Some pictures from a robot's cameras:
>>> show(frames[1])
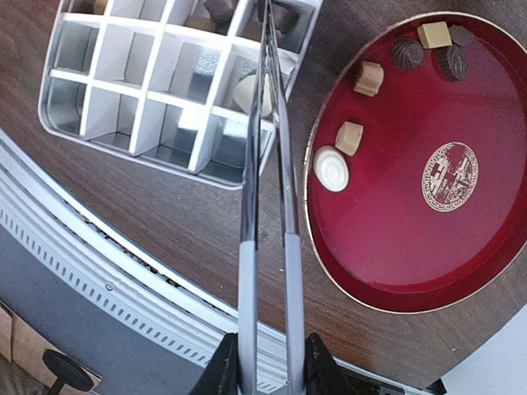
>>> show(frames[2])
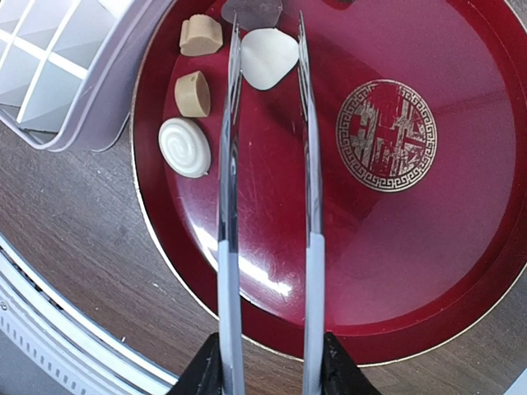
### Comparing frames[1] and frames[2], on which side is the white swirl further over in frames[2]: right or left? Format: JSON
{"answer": "left"}

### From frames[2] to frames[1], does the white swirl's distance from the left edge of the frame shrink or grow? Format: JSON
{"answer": "grow"}

